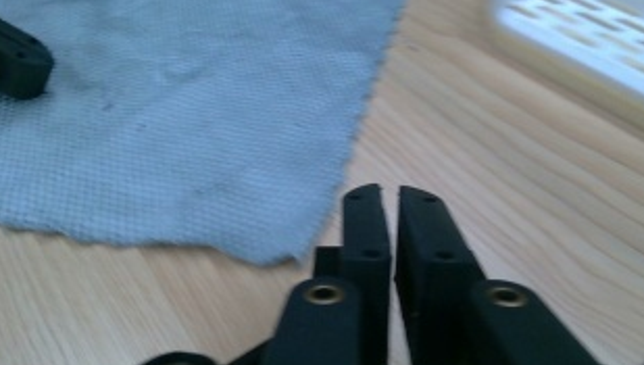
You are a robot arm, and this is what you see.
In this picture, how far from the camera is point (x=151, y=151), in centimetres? The camera is 18.7 cm from point (x=151, y=151).
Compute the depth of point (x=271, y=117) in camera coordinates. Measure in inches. It's about 7.7 in away.
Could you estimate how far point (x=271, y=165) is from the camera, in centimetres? Somewhere near 17.7 cm.
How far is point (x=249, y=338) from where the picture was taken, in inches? 5.3 in from the camera.
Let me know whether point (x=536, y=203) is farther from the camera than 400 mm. No
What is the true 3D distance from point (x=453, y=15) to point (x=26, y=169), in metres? About 0.212 m apart.
